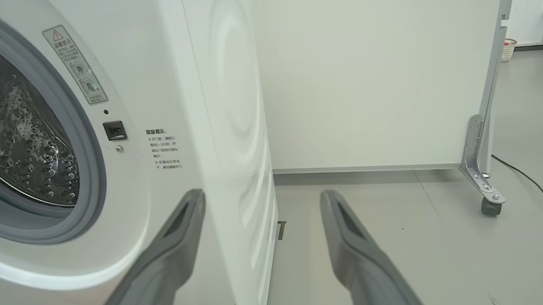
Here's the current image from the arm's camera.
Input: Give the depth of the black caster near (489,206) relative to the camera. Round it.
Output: 30 inches
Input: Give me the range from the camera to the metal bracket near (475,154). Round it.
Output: 35 inches
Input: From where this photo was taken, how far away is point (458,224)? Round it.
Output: 30 inches
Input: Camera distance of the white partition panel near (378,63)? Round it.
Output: 31 inches
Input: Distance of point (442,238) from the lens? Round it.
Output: 29 inches
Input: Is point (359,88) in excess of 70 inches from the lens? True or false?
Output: false
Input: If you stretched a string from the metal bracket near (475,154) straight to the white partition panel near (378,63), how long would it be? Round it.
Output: 16 inches
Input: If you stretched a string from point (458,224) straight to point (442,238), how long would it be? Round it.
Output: 3 inches
